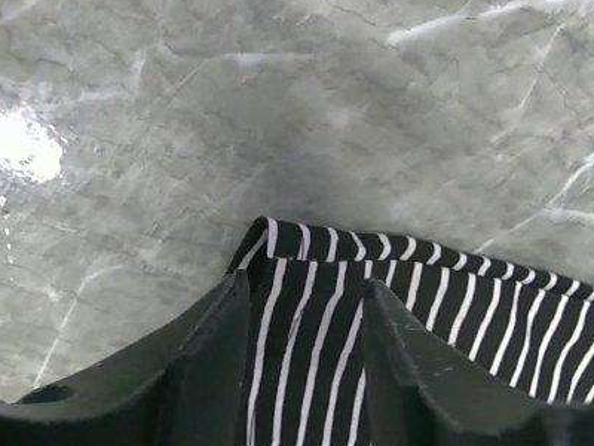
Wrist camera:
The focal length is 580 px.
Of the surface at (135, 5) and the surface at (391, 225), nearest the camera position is the surface at (135, 5).
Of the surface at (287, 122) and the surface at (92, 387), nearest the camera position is the surface at (92, 387).
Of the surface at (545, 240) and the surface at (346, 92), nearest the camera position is the surface at (346, 92).
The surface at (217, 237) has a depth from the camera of 7 inches.
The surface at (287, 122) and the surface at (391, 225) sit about 2 inches from each other.
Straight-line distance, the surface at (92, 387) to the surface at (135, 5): 4 inches.
